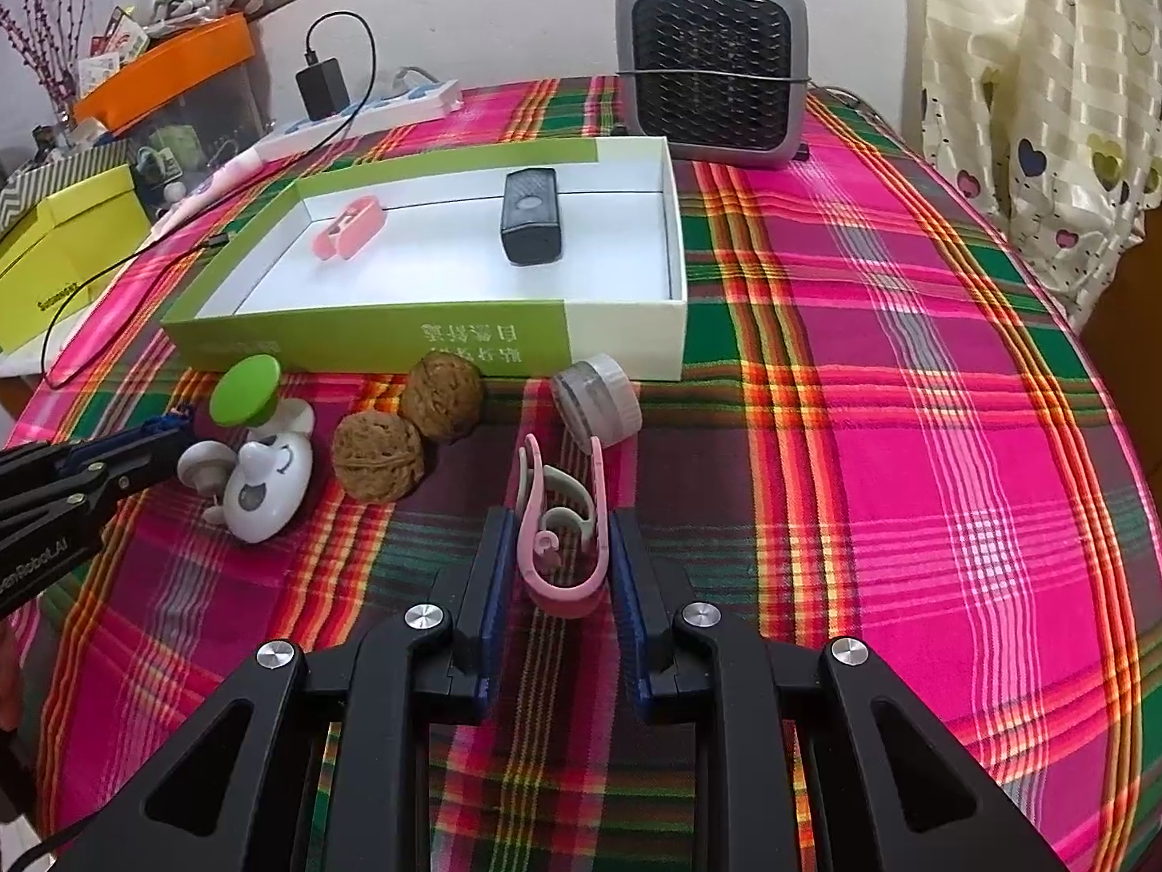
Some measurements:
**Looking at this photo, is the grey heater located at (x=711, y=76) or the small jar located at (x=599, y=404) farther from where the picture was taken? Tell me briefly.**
That's the grey heater.

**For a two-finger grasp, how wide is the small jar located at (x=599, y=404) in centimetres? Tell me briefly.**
I'd say 2.3 cm.

